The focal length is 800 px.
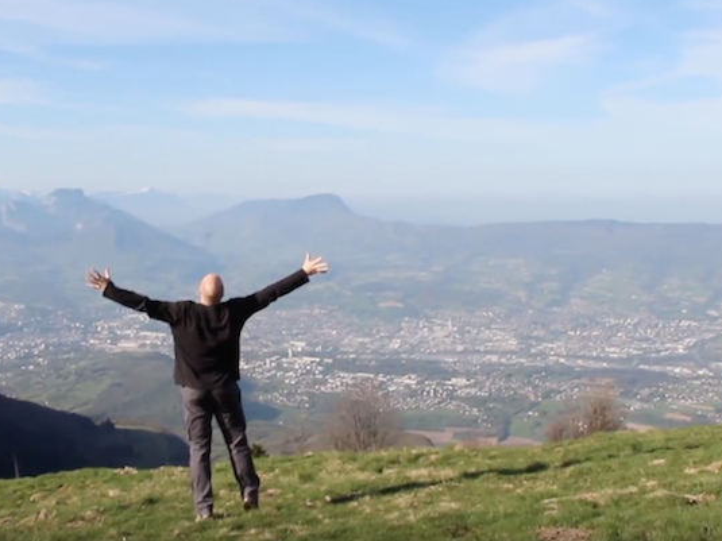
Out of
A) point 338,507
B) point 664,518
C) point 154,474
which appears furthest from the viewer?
point 154,474

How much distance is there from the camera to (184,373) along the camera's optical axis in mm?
11838

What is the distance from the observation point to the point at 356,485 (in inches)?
648

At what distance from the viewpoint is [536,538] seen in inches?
411

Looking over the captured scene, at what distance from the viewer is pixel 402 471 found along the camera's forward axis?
60.2 feet

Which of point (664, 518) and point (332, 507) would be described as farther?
point (332, 507)

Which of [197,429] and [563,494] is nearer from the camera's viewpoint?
[197,429]

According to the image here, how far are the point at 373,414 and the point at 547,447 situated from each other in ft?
135

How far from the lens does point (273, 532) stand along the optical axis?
11.3 metres

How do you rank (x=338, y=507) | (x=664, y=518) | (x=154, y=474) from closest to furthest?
(x=664, y=518) → (x=338, y=507) → (x=154, y=474)

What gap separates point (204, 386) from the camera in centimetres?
1179

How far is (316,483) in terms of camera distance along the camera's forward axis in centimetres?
1725

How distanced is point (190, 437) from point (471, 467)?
831cm

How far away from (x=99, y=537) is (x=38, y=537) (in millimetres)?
861

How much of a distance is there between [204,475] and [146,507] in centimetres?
326

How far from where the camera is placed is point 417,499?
46.7ft

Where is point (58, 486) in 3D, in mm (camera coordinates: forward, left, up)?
(19964, 7745, -5541)

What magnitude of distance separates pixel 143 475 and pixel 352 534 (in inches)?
438

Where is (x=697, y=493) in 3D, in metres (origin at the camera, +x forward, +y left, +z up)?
(13.51, -5.52, -3.67)

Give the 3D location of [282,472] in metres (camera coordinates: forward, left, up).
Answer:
(19.43, 1.93, -4.96)

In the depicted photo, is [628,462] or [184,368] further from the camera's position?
[628,462]

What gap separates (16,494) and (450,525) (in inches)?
487

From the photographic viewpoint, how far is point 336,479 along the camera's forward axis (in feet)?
58.0
